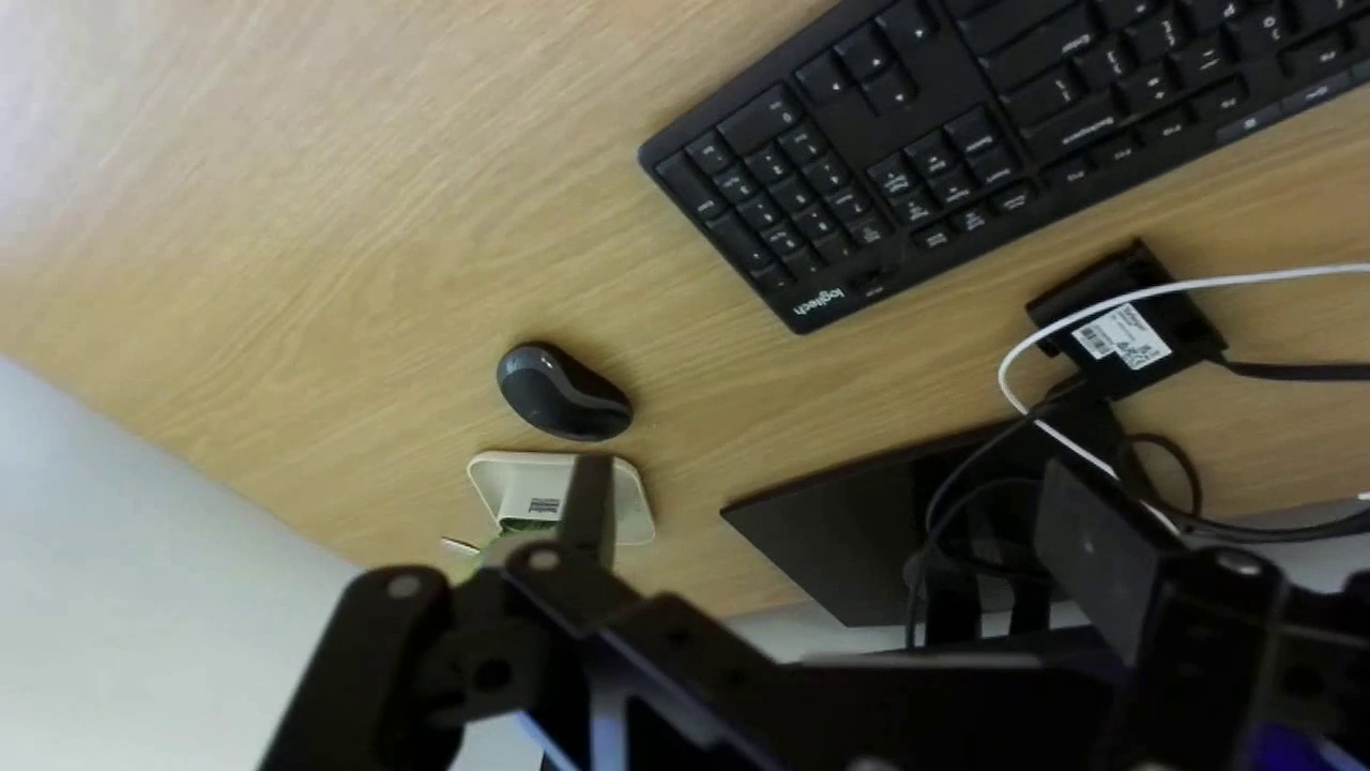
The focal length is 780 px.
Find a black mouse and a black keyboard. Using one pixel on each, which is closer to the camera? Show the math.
Black mouse: pixel (562, 390), depth ~ 51.6 cm
Black keyboard: pixel (942, 117), depth ~ 34.6 cm
Comparison: 34.6 < 51.6
Answer: black keyboard
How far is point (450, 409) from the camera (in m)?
0.600
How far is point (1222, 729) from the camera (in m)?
0.073
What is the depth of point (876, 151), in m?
0.364
